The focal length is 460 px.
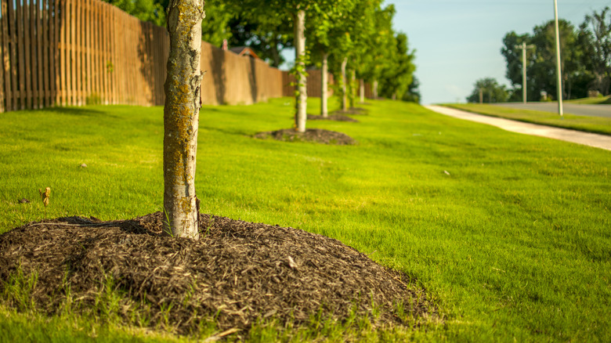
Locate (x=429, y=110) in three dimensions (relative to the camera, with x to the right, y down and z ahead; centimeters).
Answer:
(1021, -506, 3819)

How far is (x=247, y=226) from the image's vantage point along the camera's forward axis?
387cm

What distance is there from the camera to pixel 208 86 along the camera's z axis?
869 inches

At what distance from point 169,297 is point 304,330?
2.63 feet

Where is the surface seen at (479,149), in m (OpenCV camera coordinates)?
(4.34, -0.54, 11.57)

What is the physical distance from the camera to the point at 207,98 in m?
21.9

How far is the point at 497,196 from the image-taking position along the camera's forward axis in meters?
6.72

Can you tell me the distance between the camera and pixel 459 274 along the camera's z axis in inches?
152

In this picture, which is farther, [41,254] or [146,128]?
[146,128]

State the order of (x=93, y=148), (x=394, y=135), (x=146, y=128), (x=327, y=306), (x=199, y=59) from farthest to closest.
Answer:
(x=394, y=135) → (x=146, y=128) → (x=93, y=148) → (x=199, y=59) → (x=327, y=306)

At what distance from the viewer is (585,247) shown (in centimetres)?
464

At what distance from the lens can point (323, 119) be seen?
20.2 m

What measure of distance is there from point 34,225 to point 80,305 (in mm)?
1274

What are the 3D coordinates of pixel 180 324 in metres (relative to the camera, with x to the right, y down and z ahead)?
(-0.70, 0.85, 2.59)

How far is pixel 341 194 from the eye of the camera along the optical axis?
21.2 ft

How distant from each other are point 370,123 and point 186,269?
17425 mm

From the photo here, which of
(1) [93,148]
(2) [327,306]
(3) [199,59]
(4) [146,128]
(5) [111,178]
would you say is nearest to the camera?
(2) [327,306]

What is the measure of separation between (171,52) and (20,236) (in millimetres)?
1735

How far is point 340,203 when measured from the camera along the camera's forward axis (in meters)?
5.94

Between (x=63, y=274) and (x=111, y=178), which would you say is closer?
(x=63, y=274)

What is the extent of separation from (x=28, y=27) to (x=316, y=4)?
6.64m

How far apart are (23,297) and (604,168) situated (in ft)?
30.0

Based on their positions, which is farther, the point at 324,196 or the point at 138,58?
the point at 138,58
